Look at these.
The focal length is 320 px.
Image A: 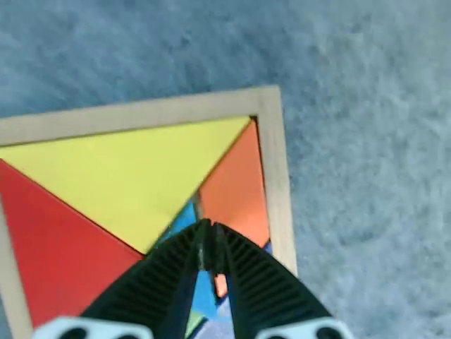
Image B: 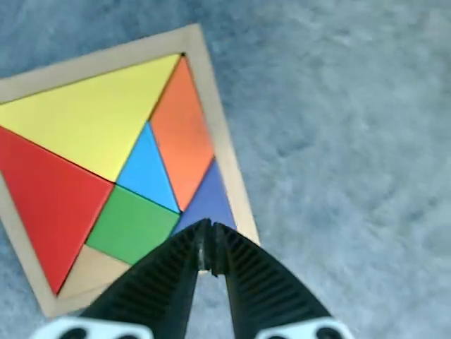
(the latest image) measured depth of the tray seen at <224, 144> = 15.7 cm
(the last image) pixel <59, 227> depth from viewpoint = 15.8 cm
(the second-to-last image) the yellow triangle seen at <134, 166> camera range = 12.1 cm
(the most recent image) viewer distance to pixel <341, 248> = 18.0 cm
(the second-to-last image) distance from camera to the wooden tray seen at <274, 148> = 12.5 cm
